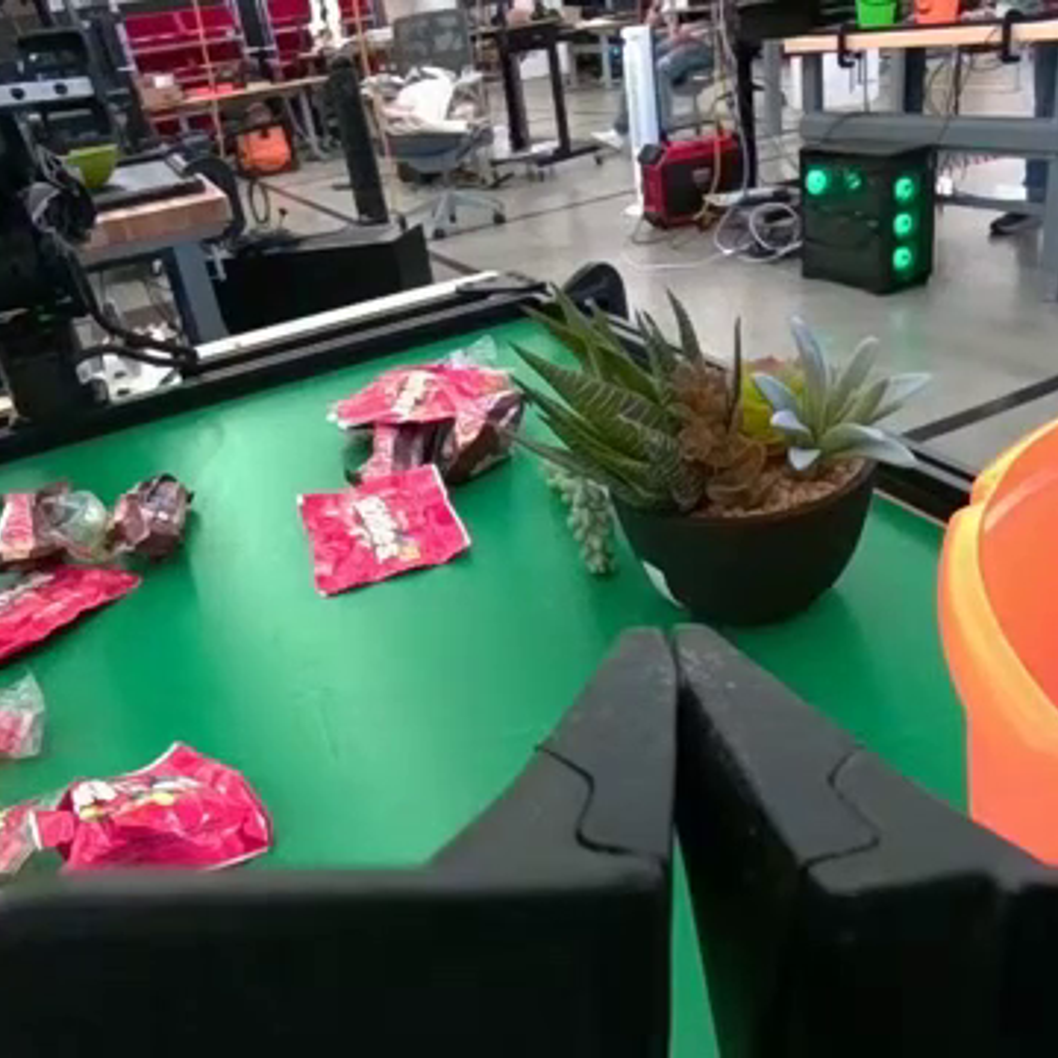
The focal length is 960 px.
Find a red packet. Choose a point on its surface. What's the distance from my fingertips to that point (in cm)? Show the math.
Where the fingertips would meet: at (663, 687), depth ≈ 10.9 cm
Red packet: at (386, 530), depth ≈ 45.9 cm
Ahead = object depth - fingertip depth = 45.9 - 10.9 = 35.0 cm
Right of the fingertips ≈ -9.9 cm
Down from the fingertips ≈ -1.6 cm
Distance = √(ahead² + right² + down²) = √(35.0² + (-9.9)² + (-1.6)²) = 36.4 cm
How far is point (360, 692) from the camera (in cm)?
36.3
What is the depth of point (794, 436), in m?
0.316
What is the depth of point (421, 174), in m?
5.540
